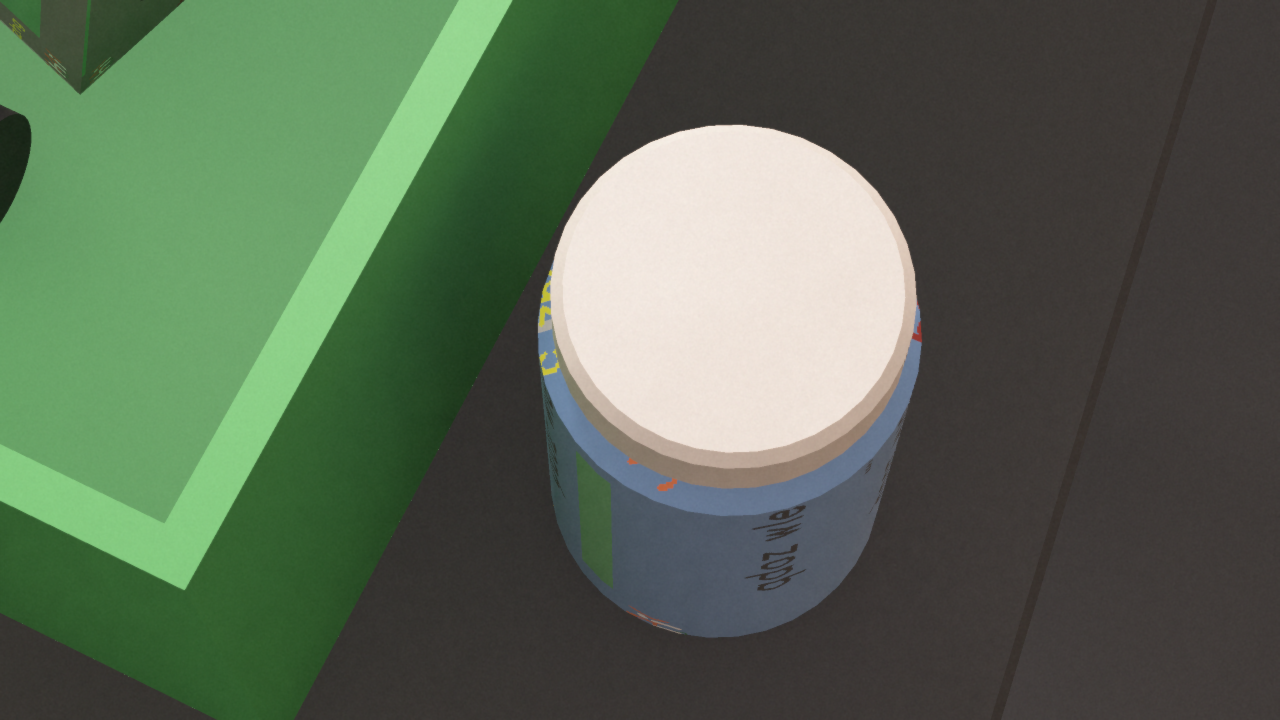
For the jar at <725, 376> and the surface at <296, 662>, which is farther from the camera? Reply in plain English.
Depth comparison of the jar at <725, 376> and the surface at <296, 662>: the farther is the surface at <296, 662>.
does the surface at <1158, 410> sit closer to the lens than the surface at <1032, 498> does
No
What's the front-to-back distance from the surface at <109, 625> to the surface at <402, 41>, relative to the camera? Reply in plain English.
Seen from the camera, the surface at <402, 41> lies further off than the surface at <109, 625> by about 8.9 cm.
